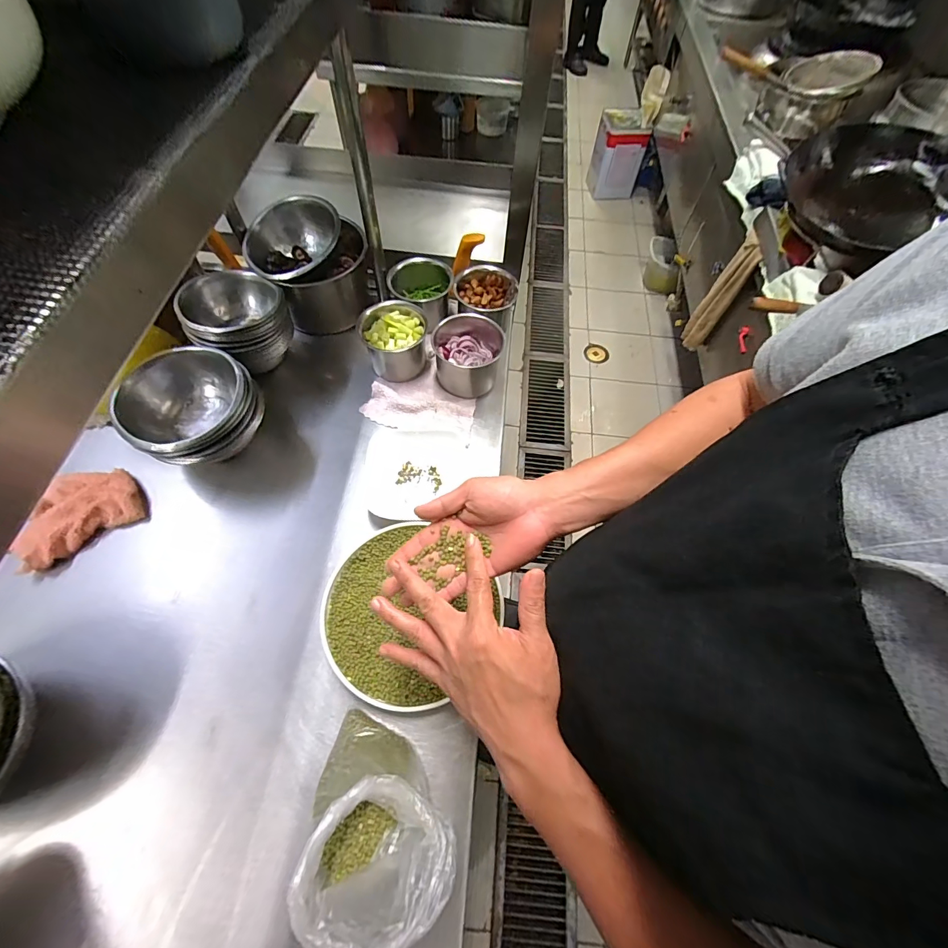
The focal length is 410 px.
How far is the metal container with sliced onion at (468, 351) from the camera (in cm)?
72.0
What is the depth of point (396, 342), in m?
0.676
